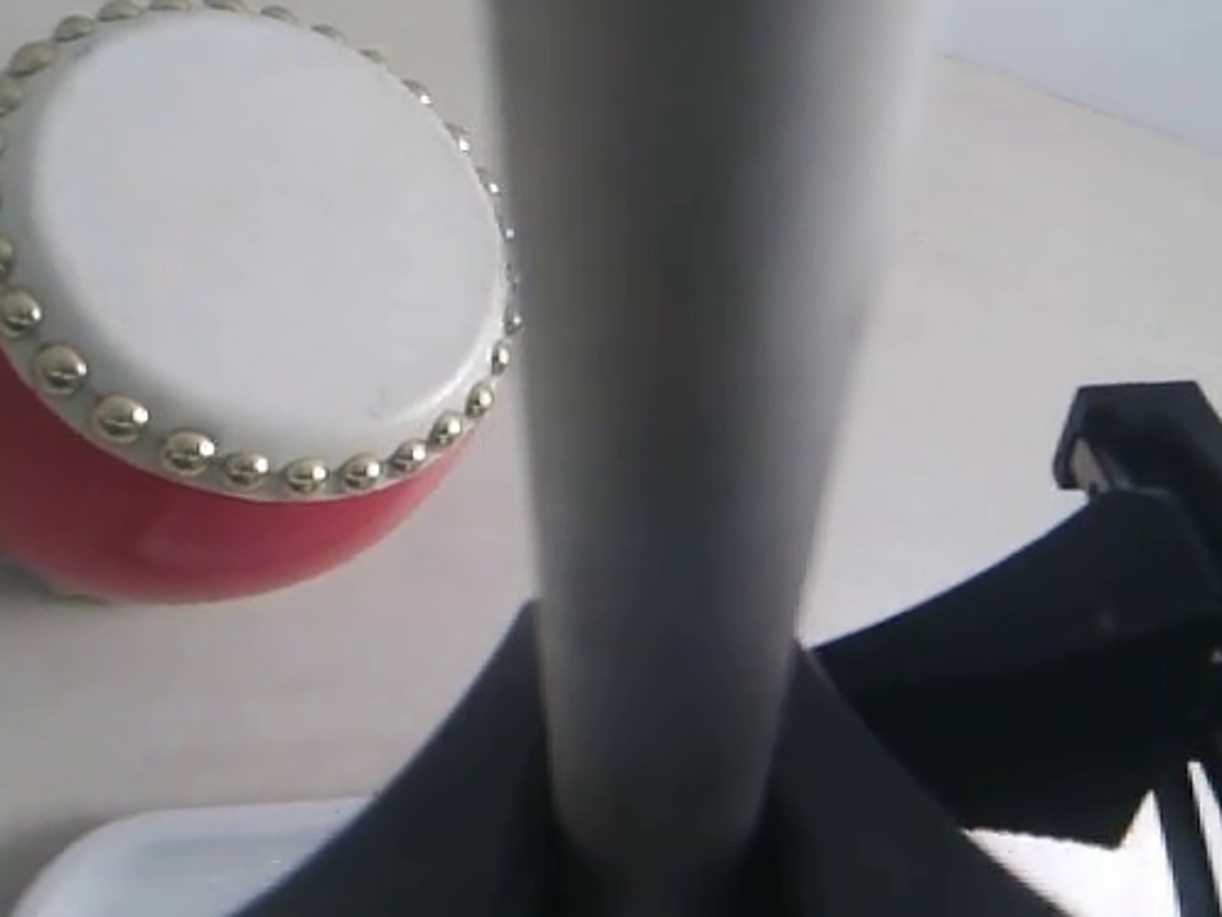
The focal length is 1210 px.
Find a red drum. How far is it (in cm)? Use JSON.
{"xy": [193, 279], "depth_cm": 24.7}
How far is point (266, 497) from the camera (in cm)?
25.0
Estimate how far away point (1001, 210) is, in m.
0.667
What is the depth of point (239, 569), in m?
0.273
